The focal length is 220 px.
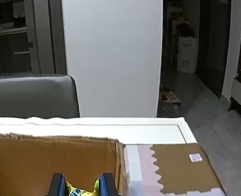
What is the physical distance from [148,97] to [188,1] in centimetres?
267.5

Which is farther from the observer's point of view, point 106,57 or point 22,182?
point 106,57

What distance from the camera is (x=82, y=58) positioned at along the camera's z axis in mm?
1326

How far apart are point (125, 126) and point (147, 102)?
0.89 m

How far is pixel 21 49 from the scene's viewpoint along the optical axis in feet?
10.23

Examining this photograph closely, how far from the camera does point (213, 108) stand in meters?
2.39

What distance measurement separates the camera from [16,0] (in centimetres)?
312.2

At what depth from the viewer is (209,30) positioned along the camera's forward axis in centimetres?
294.8

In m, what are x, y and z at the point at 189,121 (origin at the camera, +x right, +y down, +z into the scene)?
(0.690, 0.214, 2.112)

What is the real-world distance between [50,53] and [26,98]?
0.82 m

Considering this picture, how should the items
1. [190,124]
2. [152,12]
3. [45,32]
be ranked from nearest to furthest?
[152,12], [45,32], [190,124]

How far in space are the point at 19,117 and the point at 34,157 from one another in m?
0.41

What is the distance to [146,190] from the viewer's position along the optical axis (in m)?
0.39

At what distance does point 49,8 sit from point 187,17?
2.81 m

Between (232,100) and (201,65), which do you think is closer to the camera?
(232,100)

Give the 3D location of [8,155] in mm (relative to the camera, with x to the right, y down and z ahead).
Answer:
(-163, 84, 286)

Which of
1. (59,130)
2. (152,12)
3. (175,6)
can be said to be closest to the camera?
(59,130)

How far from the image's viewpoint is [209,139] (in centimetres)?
183.4

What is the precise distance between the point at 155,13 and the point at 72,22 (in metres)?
0.50

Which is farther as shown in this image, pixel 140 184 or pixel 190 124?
pixel 190 124

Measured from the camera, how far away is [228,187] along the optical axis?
4.293ft

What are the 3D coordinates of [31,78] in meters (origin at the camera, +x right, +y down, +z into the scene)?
(-0.279, -0.066, 0.662)

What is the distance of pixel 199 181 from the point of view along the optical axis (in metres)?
0.41
